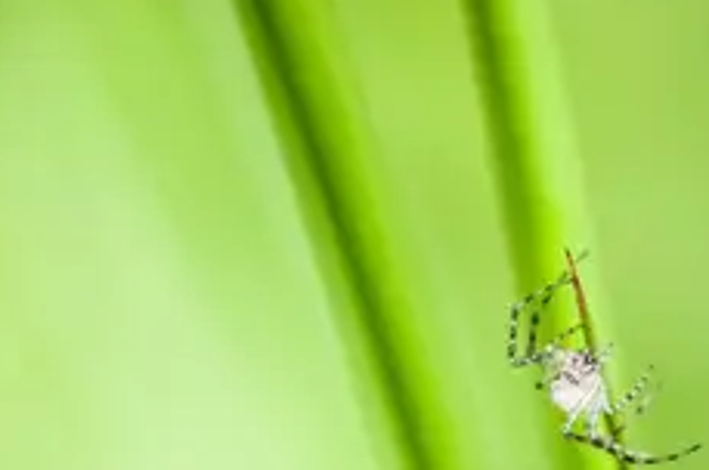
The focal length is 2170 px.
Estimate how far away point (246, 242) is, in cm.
12.7
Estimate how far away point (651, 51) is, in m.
0.129
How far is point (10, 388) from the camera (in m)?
0.129
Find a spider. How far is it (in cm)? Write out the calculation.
Location: (583, 381)
Endpoints: (515, 301), (651, 462)
Apparent size = sqrt((651 - 515)^2 + (462 - 301)^2) = 211 px
Physical size: about 1.2 cm
Depth = focal length * physical size / apparent size = 2170 * 1.2 / 211 = 12.3 cm
